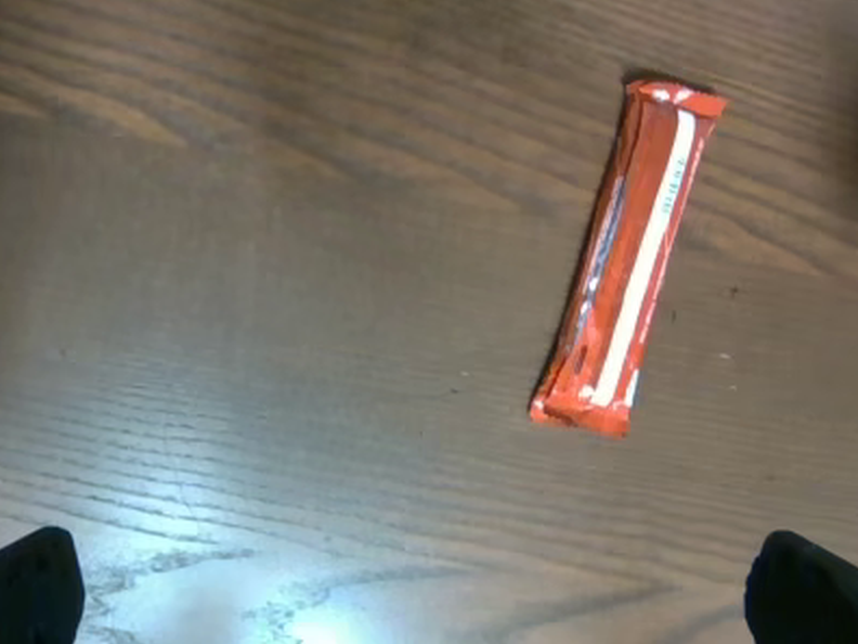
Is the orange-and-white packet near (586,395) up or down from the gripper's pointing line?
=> down
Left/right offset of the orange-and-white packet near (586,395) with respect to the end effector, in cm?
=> right: 8.8
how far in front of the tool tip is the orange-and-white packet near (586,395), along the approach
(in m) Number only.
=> 0.226
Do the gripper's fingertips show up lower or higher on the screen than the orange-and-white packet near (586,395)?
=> lower
